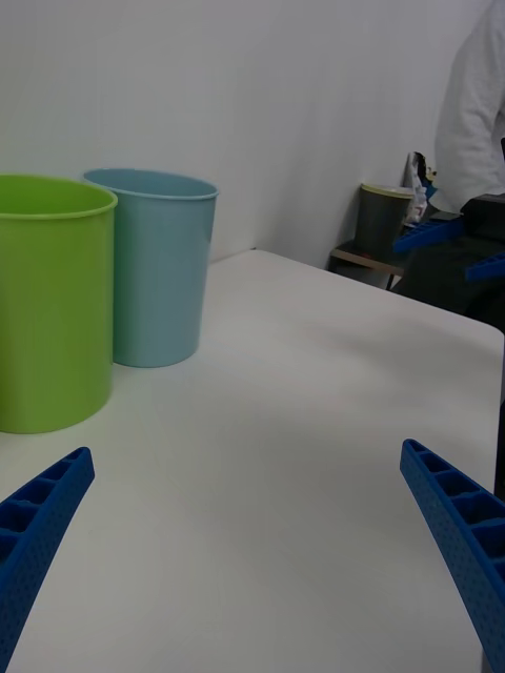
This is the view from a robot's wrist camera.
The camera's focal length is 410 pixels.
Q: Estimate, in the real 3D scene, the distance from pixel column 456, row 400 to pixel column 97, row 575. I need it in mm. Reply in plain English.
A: The straight-line distance between pixel column 456, row 400 and pixel column 97, row 575 is 491mm.
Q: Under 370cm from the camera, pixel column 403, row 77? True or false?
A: True.
